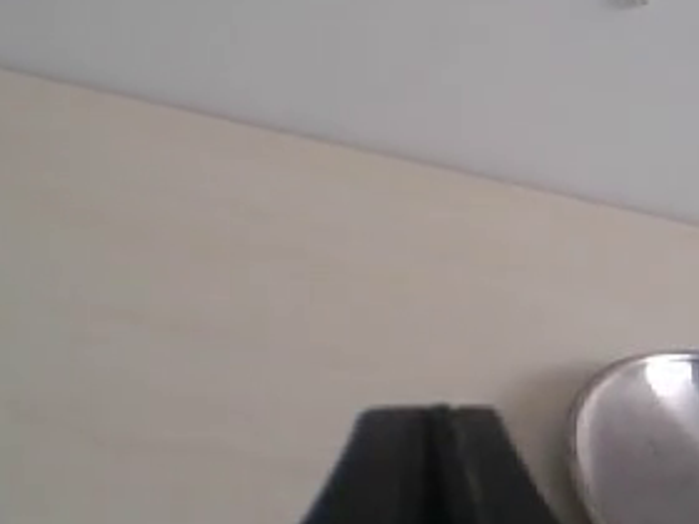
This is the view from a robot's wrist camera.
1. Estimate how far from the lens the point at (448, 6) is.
It's roughly 66.4 cm from the lens.
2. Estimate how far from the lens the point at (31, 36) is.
It's roughly 68.3 cm from the lens.
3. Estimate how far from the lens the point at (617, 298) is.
It's roughly 62.4 cm from the lens.
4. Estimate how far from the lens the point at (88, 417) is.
It's roughly 45.3 cm from the lens.
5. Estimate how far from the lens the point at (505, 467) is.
It's roughly 10.3 cm from the lens.
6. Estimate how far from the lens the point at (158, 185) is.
It's roughly 61.7 cm from the lens.
